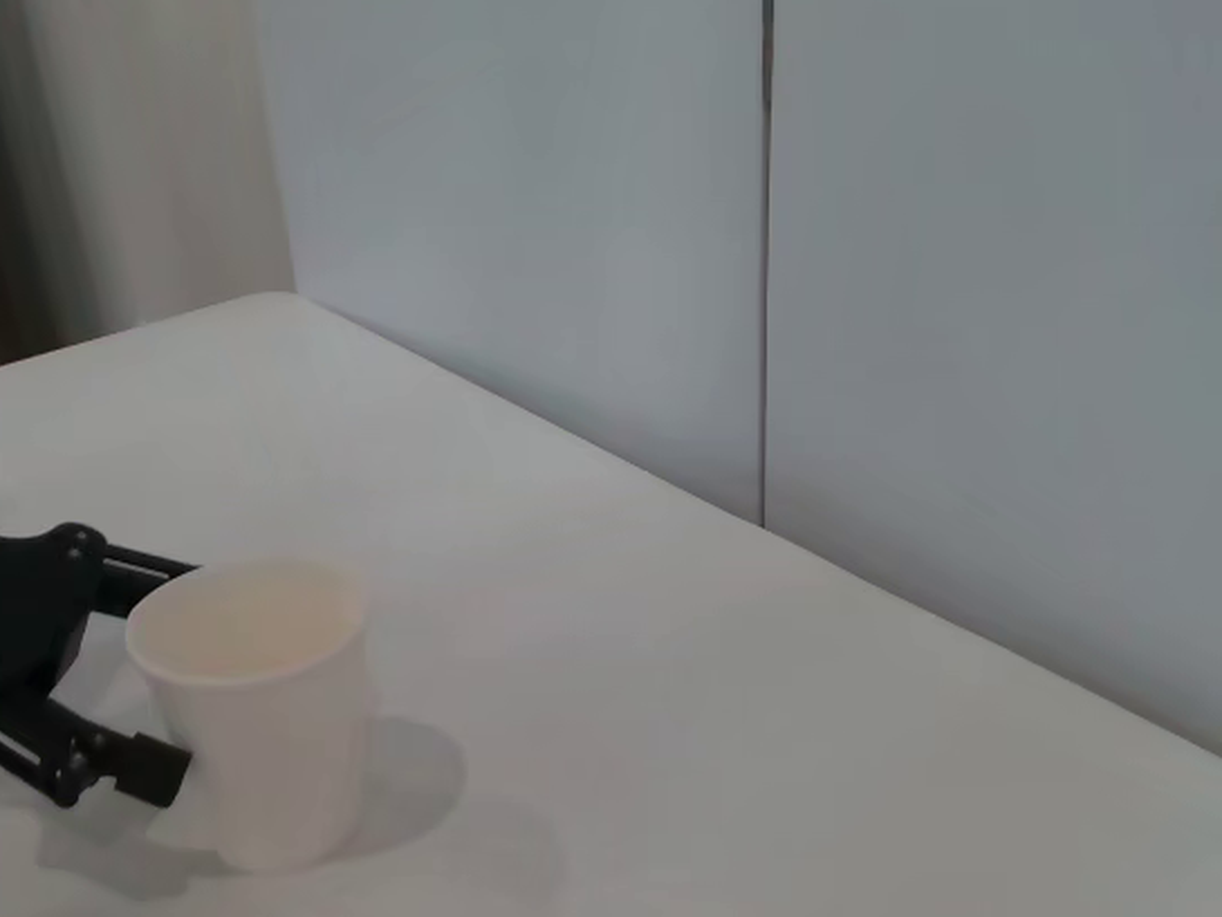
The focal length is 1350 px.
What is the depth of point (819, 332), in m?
0.54
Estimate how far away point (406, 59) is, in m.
0.71
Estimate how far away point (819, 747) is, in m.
0.47
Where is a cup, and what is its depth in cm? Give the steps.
Pixel: (247, 653)
Edge pixels: (238, 566), (273, 871)
Apparent size = sqrt((273 - 238)^2 + (871 - 566)^2) = 307 px
Real size: about 9.6 cm
Distance from the camera = focal length * real size / apparent size = 1350 * 9.6 / 307 = 42.2 cm
